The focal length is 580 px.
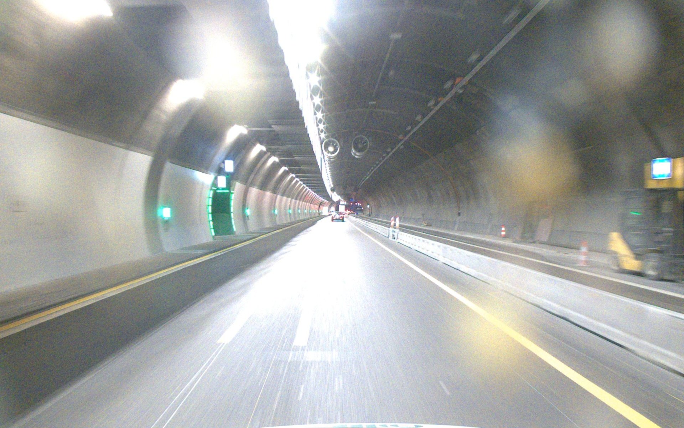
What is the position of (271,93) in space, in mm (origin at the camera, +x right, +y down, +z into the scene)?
(-2518, -3705, 19101)

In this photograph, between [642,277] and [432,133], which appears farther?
[432,133]

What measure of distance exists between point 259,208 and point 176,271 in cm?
3283

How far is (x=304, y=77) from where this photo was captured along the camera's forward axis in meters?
22.6

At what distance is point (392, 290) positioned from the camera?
36.5ft

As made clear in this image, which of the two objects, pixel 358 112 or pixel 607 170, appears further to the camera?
pixel 358 112

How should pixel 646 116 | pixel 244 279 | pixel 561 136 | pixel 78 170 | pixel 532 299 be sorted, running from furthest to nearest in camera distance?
pixel 561 136, pixel 646 116, pixel 78 170, pixel 244 279, pixel 532 299

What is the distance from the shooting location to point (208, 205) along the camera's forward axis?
27.5 metres

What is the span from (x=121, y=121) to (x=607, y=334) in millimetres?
12270

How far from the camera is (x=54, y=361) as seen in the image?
577cm

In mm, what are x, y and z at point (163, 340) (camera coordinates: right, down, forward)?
(-2146, 1445, 6696)

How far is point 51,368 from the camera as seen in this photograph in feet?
18.2

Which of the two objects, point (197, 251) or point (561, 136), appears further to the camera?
point (561, 136)

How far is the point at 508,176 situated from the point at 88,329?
30284mm

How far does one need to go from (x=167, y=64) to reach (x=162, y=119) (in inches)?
109

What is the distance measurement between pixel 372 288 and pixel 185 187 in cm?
1388

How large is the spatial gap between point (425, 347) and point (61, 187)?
955 cm

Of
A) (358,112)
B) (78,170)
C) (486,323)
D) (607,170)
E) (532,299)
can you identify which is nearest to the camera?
(486,323)

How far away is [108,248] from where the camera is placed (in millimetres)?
14893

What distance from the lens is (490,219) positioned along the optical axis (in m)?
39.4

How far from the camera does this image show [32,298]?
9312 millimetres

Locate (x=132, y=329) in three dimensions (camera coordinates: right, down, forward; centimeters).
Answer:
(-274, 144, 732)

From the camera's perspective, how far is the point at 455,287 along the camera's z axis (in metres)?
11.7
